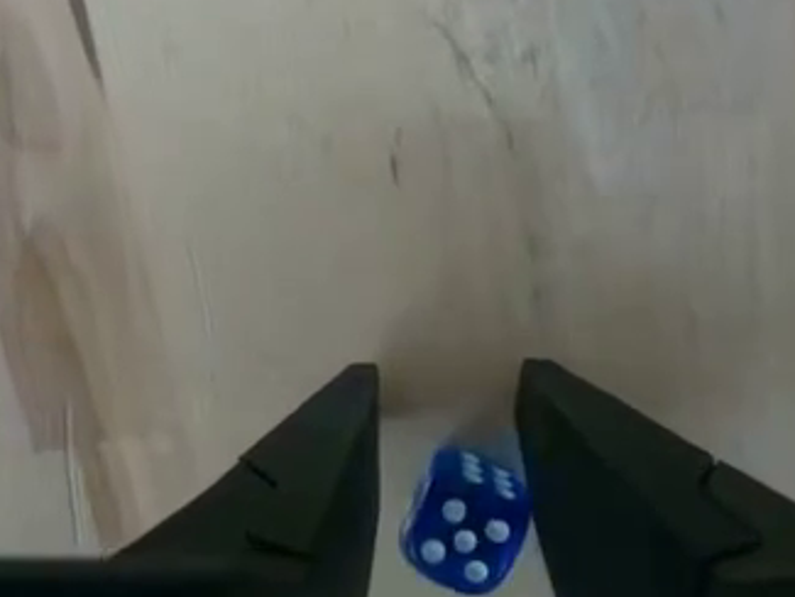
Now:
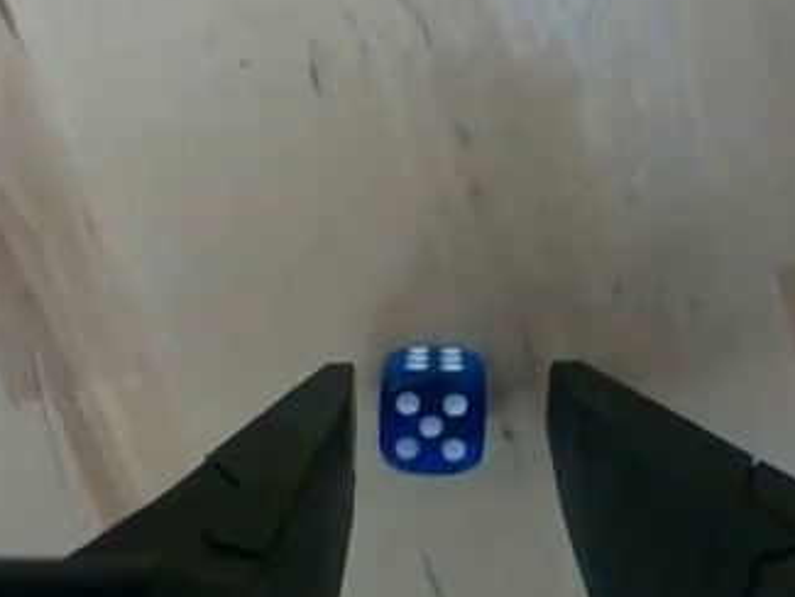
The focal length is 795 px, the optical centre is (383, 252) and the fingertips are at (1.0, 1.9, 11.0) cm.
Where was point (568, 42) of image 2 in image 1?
[647, 169]
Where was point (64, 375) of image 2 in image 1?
[93, 429]
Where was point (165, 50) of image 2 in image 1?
[247, 118]
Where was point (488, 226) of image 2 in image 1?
[546, 335]
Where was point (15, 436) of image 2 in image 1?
[33, 485]
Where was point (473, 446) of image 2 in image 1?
[497, 571]
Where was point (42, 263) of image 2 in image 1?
[88, 311]
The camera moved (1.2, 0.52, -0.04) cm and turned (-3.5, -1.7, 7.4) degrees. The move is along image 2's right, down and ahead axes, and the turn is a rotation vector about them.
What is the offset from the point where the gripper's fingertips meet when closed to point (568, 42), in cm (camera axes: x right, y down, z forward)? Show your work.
In image 1: (647, 169)
Lens distortion: small
With the camera's turn undone = (647, 169) rotated by (3.5, 1.7, -7.4) degrees = (660, 83)
Disparity in x = 660 - 568 = 92 px
Pixels from centre = 660 - 383 = 277 px
Depth = (focal length * move right - pixels from centre * move ahead) / disparity = (795 * 1.2 - 277 * (-0.04)) / 92 = (954 - (-11.08)) / 92 = 965.08 / 92 = 10.5 cm
Right of the camera = (x - centre x) * depth / focal length = (568 - 383) * 10.5 / 795 = 2.4 cm
Down from the camera = (y - centre y) * depth / focal length = (42 - 252) * 10.5 / 795 = -2.8 cm
From the fingertips = (right, down, depth) - fingertips = (2.4, -2.8, 10.5) - (1.0, 1.9, 11.0) = (1.4, -4.7, -0.5) cm
Would the fingertips close on that exact spot? no
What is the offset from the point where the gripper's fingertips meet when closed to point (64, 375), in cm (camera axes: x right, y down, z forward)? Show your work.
In image 1: (93, 429)
Lens distortion: small
With the camera's turn undone = (93, 429) rotated by (3.5, 1.7, -7.4) degrees = (144, 411)
Disparity in x = 144 - 64 = 80 px
Pixels from centre = 144 - 383 = -239 px
Depth = (focal length * move right - pixels from centre * move ahead) / disparity = (795 * 1.2 - (-239) * (-0.04)) / 80 = (954 - 9.56) / 80 = 944.44 / 80 = 11.8 cm
Right of the camera = (x - centre x) * depth / focal length = (64 - 383) * 11.8 / 795 = -4.7 cm
Down from the camera = (y - centre y) * depth / focal length = (375 - 252) * 11.8 / 795 = 1.8 cm
From the fingertips = (right, down, depth) - fingertips = (-4.7, 1.8, 11.8) - (1.0, 1.9, 11.0) = (-5.7, -0.1, 0.8) cm
Would the fingertips close on that exact spot? no
